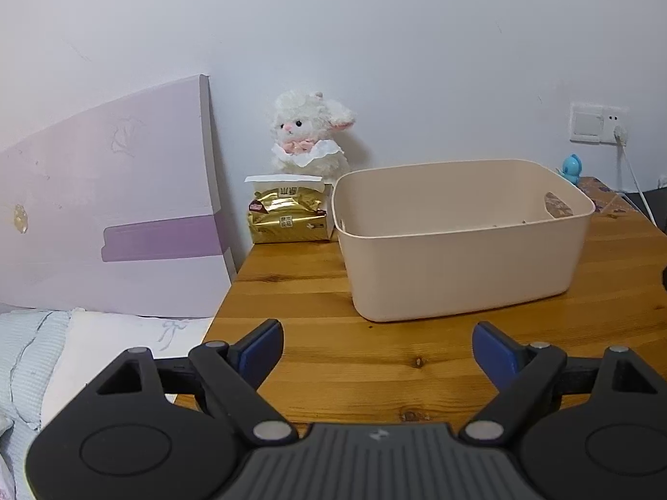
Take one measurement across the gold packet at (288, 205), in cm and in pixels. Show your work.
Real span ≈ 9.4 cm
Edge pixels: (287, 185), (290, 241)
Span in pixels = √((290 − 287)² + (241 − 185)²) = 56 px
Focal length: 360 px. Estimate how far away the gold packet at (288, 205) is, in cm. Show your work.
Distance from the camera = focal length × real span / span in pixels = 360 × 9.4 / 56 = 60.4 cm
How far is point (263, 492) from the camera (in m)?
0.043
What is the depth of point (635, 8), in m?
0.559
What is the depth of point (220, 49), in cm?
62.8
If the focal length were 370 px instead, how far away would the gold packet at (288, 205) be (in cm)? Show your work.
Distance from the camera = focal length × real span / span in pixels = 370 × 9.4 / 56 = 62.1 cm
